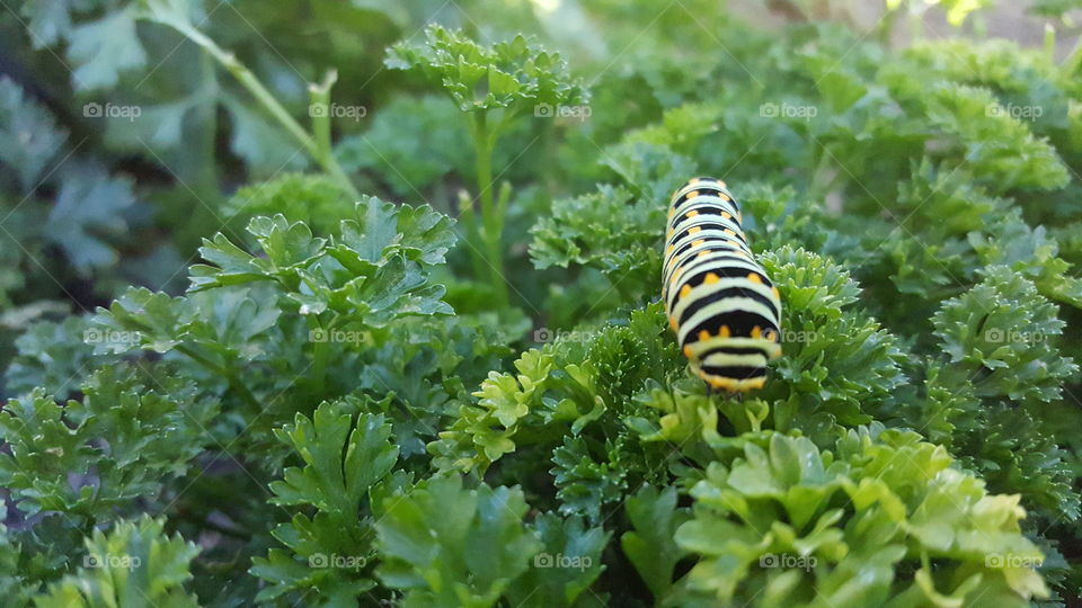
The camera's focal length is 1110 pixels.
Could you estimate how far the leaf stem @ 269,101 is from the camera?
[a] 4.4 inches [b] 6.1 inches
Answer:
b
